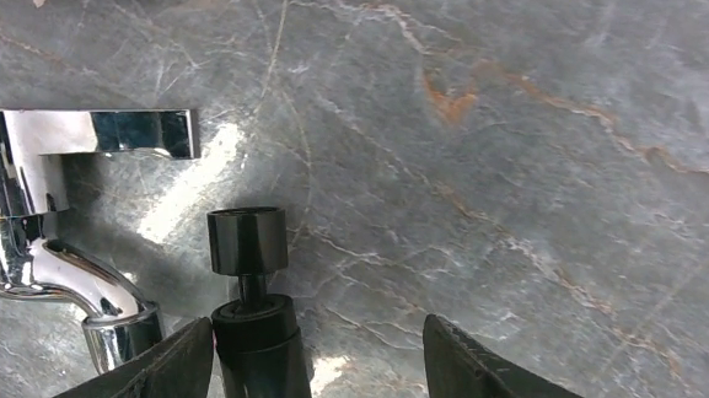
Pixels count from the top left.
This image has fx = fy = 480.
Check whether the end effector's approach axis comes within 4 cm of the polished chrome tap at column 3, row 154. no
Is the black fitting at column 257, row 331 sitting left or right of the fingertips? left
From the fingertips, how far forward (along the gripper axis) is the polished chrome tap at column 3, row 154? approx. 2.4 cm
